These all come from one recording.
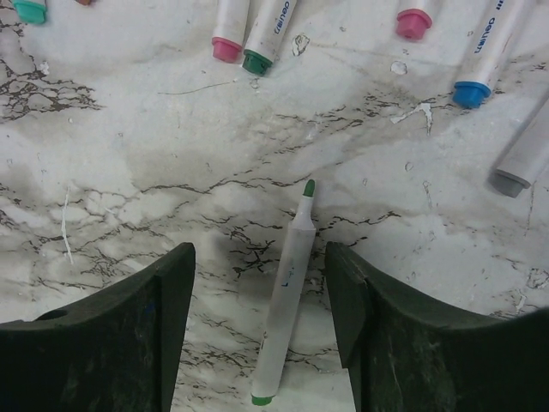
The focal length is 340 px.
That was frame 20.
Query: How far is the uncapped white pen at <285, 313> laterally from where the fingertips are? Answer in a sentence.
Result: The arm's lateral step to align the jaws with the uncapped white pen at <285, 313> is 1.1 cm right.
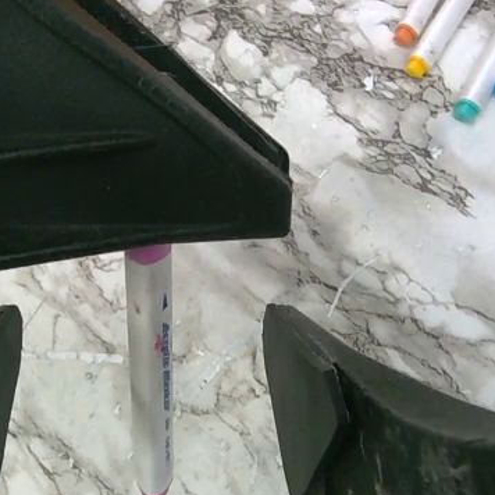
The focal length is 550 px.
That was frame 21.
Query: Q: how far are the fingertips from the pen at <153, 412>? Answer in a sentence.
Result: The separation between the fingertips and the pen at <153, 412> measures 3.4 cm.
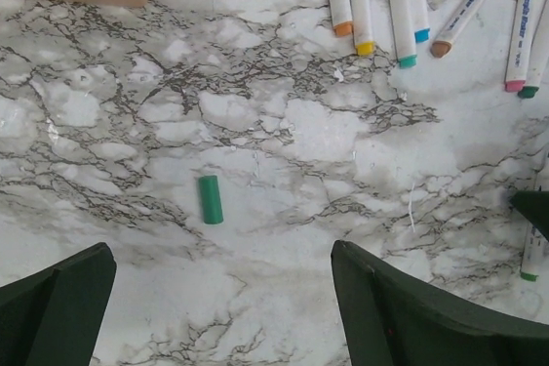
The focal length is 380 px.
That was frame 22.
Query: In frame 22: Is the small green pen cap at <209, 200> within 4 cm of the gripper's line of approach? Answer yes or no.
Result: no
